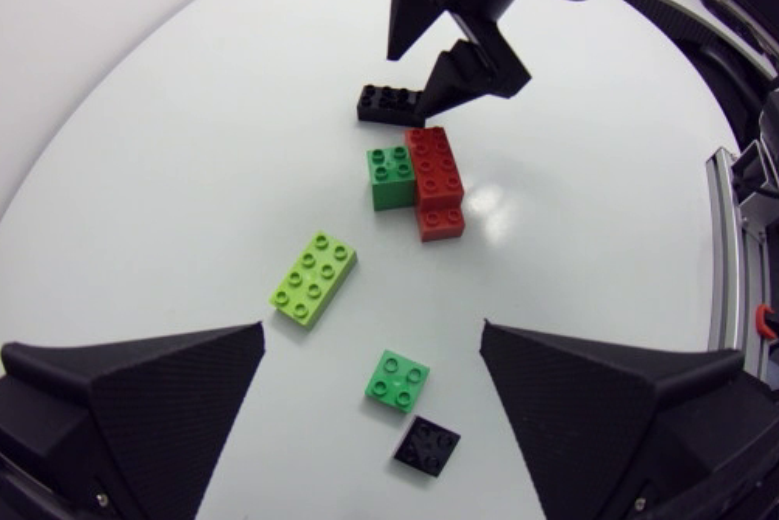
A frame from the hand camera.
Prompt: Estimate the small green brick at pixel (398, 377)'s real width, not how big it looks in the image. (Unit: meters)
Response: 0.031 m

Prompt: The small black brick at pixel (425, 444) is how far from the camera, in meters?
Response: 0.188 m

Prompt: How far should the jaws open to grab the lime brick at pixel (312, 278), in meters?
Response: 0.034 m

Prompt: What would a ruler say the lime brick at pixel (312, 278) is, lengthwise, in meters?
Response: 0.062 m

Prompt: Find the distance between the small green brick at pixel (398, 377) and the camera. (Unit: meters)
Response: 0.207 m

